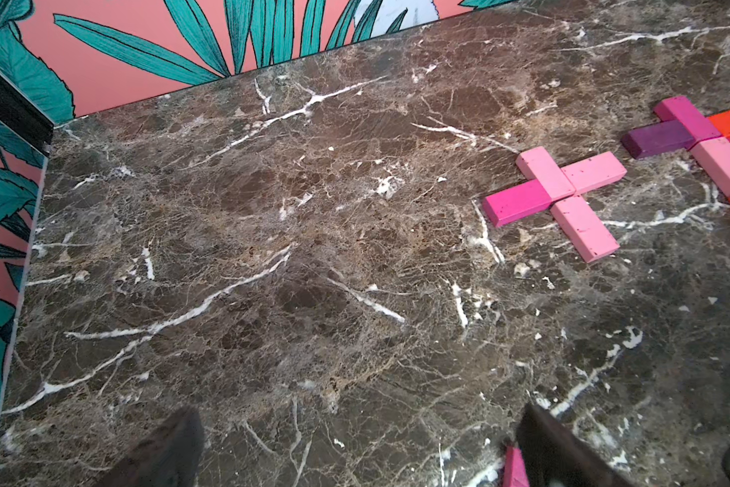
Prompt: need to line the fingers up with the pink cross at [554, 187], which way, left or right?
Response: right

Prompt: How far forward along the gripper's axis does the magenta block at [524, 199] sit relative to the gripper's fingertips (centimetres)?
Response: 25.7

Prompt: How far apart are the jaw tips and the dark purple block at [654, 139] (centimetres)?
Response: 44.5

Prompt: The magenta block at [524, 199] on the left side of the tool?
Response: no

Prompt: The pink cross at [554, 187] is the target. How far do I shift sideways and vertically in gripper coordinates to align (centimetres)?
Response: 20.2 right, then 2.8 down

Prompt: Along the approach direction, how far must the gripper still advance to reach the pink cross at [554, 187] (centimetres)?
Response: 26.6

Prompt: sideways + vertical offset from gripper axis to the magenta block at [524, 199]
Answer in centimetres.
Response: 16.9 right, then 3.8 down

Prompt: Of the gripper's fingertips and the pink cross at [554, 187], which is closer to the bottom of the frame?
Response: the gripper's fingertips

